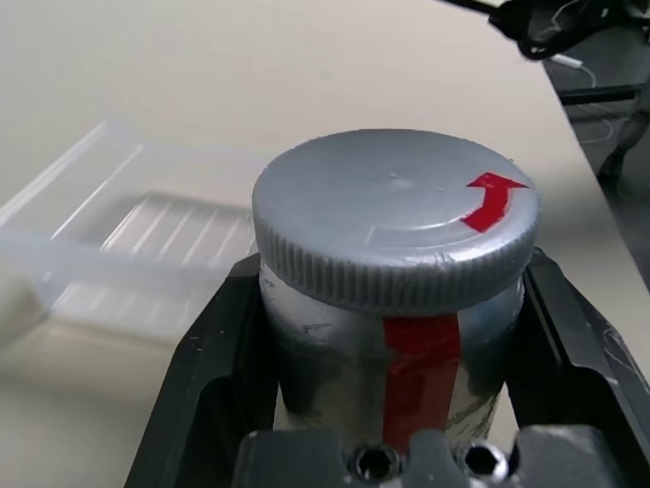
Operator: what is distance of the spot at (x=288, y=337) to the camera
Tell me briefly.
Robot: The spot at (x=288, y=337) sits about 8.8 cm away.
Operator: I want to know how far the spot at (x=307, y=278) is from the camera. Tell me briefly.
Robot: I'd say 7.7 cm.
Operator: Please report the distance between the lens and the spot at (x=312, y=309). Tell me briefly.
Robot: 8.1 cm from the camera.
Operator: What is the distance between the spot at (x=388, y=408) and the spot at (x=289, y=322), measured point to point? Tell me briefly.
Robot: I get 2.4 cm.
Operator: Estimate how far from the lens the spot at (x=388, y=408) is. Tell me briefly.
Robot: It's about 8.6 cm away.
Operator: Can you measure the spot at (x=312, y=309) to the spot at (x=307, y=278)? Tell me briefly.
Robot: approx 0.7 cm
Operator: Camera distance of the spot at (x=289, y=322)? Tell me briefly.
Robot: Somewhere near 8.7 cm.
Operator: Depth estimate for the spot at (x=579, y=311), please. Tell me briefly.
Robot: It's 8.7 cm away.
